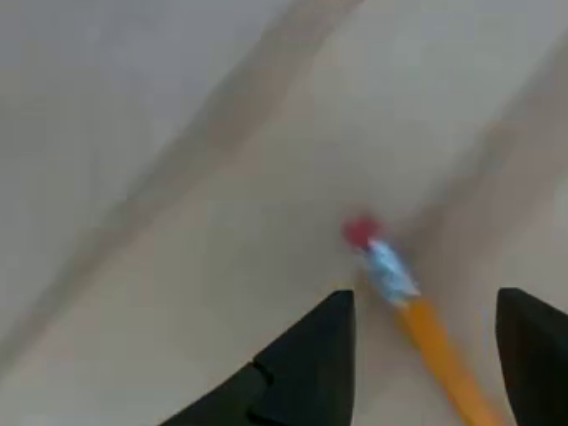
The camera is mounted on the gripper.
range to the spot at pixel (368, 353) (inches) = 4.8
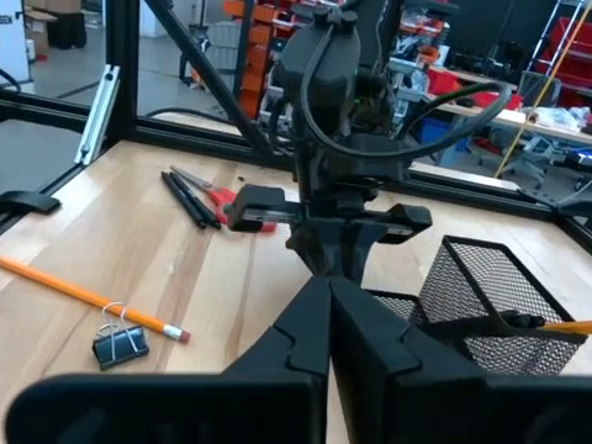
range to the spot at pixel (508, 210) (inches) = 25.5
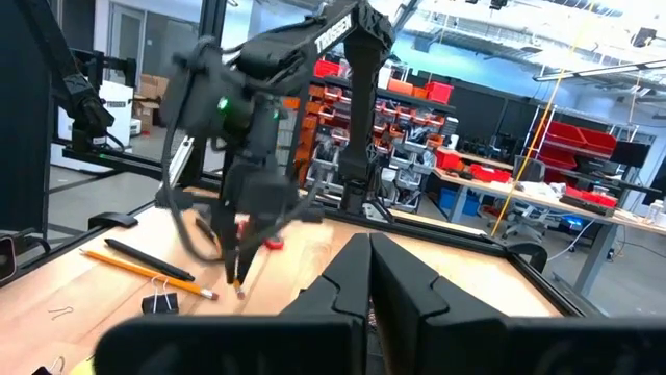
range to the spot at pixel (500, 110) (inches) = 147.7
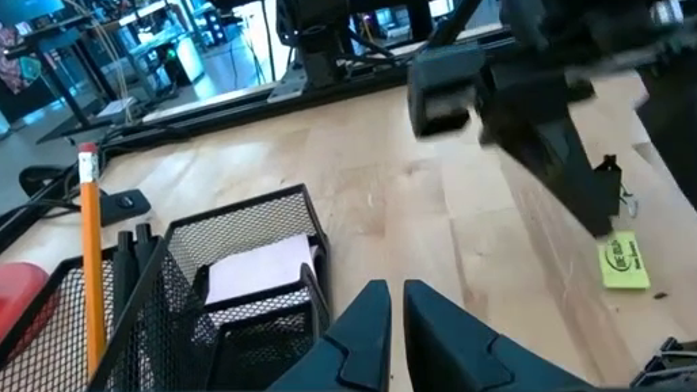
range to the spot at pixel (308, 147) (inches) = 19.2
